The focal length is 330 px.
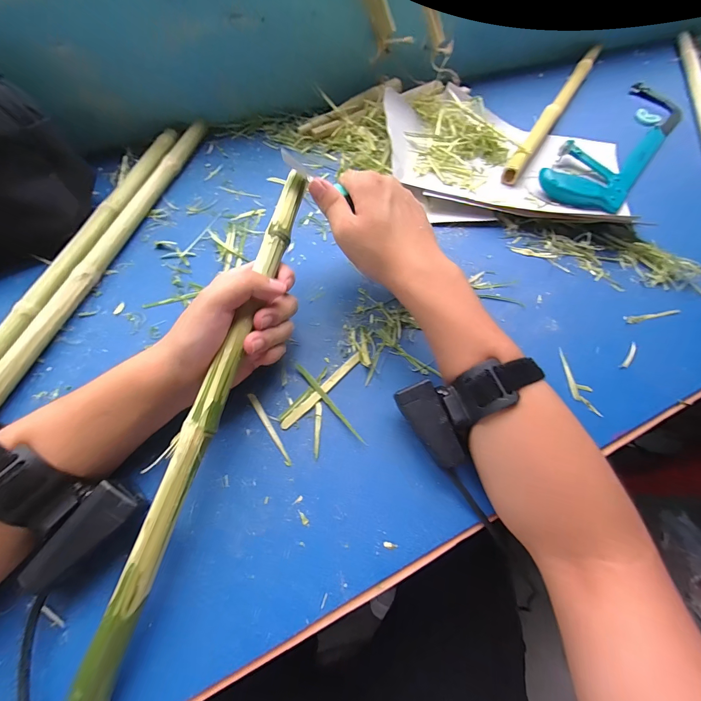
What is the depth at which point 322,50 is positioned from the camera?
461 millimetres

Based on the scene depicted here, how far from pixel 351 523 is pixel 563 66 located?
0.829 metres

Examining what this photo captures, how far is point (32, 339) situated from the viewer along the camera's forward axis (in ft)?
0.963

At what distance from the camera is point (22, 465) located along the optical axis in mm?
203

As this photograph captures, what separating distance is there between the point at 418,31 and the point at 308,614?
29.45 inches

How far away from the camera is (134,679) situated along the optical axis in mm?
209

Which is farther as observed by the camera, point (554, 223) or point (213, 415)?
point (554, 223)

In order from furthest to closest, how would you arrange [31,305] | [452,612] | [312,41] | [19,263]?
[312,41] > [452,612] > [19,263] > [31,305]

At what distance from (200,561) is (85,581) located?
0.076m

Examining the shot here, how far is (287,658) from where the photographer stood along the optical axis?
483 millimetres

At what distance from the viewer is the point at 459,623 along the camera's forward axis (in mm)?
389

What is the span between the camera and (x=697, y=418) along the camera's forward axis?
2.838 ft

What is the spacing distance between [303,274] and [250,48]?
32.9cm

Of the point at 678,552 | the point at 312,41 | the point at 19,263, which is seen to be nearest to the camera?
the point at 19,263

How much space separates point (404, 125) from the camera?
1.565 ft

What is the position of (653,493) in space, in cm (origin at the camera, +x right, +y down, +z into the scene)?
(94.4, 44.6, 102.3)

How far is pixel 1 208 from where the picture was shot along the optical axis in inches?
12.71

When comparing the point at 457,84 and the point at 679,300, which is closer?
the point at 679,300

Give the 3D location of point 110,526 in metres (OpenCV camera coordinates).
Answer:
(-0.159, 0.117, 0.218)

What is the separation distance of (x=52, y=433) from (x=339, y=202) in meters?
0.269

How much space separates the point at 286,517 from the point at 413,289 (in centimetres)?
20.6

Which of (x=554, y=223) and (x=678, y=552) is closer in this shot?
(x=554, y=223)

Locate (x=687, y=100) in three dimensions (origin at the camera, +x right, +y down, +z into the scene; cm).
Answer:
(58.3, -43.1, 56.8)
